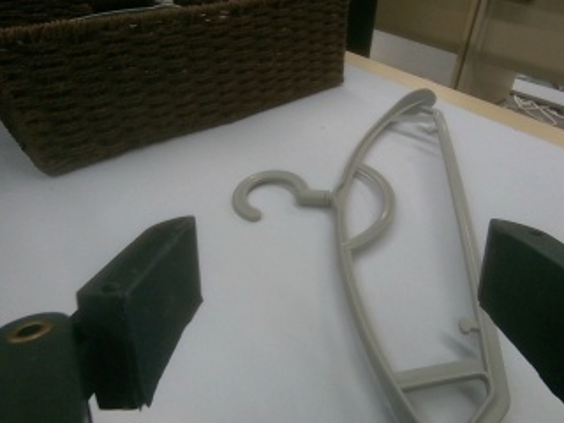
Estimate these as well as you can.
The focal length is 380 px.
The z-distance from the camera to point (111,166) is 0.371 m.
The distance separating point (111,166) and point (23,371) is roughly 0.347 m.
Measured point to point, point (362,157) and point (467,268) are 0.151 m apart.
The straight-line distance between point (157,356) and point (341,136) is 0.364 m.
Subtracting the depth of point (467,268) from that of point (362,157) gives 0.108 m.
